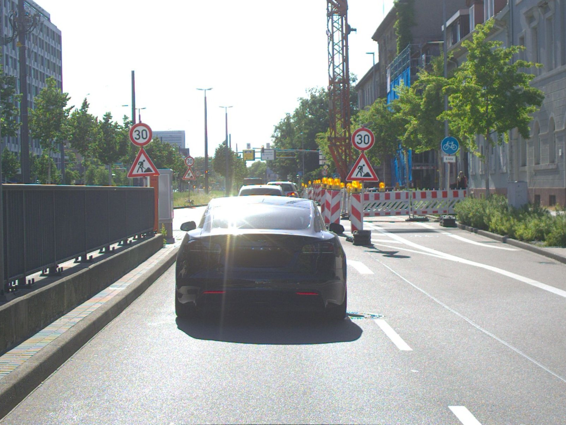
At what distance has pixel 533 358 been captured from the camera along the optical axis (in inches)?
448

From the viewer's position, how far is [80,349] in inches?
424

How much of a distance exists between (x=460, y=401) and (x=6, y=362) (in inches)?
138

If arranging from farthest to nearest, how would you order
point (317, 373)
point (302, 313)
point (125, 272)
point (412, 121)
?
point (412, 121) → point (125, 272) → point (302, 313) → point (317, 373)

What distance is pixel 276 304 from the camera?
1294 centimetres

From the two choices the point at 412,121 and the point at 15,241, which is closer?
the point at 15,241

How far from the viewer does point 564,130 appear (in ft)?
154

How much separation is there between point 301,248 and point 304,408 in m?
4.42

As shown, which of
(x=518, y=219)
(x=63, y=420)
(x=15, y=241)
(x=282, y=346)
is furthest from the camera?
(x=518, y=219)

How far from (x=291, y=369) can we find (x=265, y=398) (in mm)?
1489

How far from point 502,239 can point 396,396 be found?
25079mm

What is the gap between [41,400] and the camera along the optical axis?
867 centimetres

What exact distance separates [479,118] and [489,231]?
19.9ft

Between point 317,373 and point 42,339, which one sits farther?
point 42,339

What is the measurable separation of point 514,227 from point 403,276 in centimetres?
1272

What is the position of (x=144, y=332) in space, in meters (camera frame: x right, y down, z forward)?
(-1.47, 1.26, 12.83)

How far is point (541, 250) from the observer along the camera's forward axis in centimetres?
2883

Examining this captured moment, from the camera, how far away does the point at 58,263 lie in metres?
13.2

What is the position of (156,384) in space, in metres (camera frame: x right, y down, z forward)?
(-0.99, 1.34, 9.53)

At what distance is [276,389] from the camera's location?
31.0 feet

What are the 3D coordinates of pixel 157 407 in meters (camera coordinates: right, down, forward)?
(-0.89, 1.36, 8.56)

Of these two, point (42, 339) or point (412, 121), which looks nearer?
point (42, 339)

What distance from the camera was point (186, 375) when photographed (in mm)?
10022
